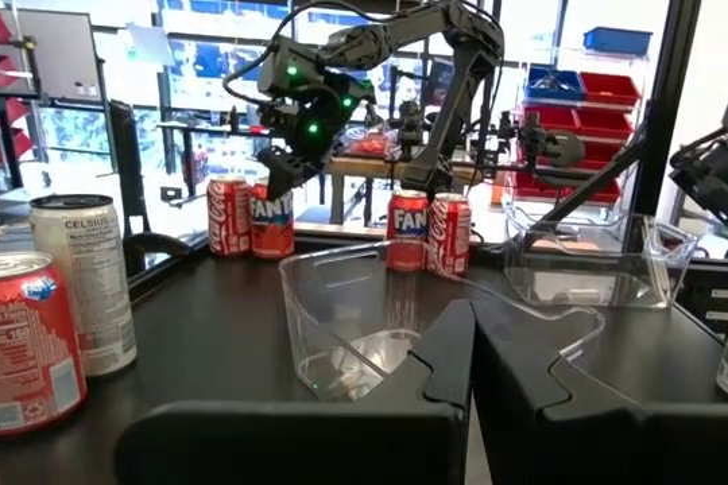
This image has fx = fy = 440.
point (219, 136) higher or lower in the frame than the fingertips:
Higher.
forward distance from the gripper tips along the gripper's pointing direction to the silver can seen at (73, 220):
23.2 cm.
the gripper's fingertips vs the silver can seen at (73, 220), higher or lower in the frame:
Lower.
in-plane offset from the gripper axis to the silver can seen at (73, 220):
Left 29.4 cm / down 4.1 cm.
